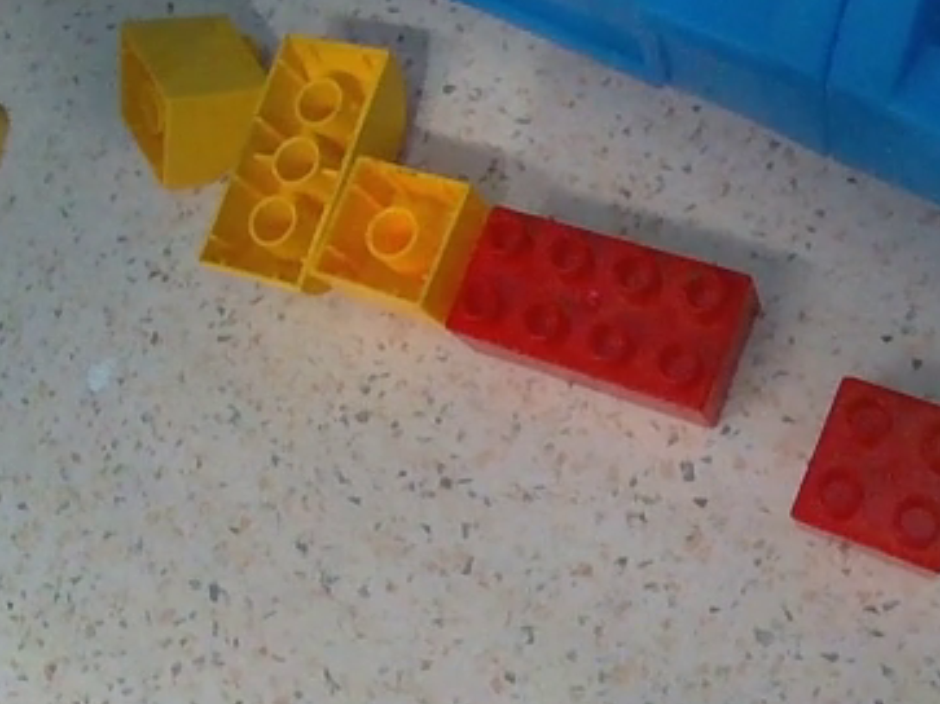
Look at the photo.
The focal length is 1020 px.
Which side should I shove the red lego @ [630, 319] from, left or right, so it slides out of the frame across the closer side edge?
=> left
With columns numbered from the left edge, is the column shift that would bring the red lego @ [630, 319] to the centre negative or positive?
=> negative
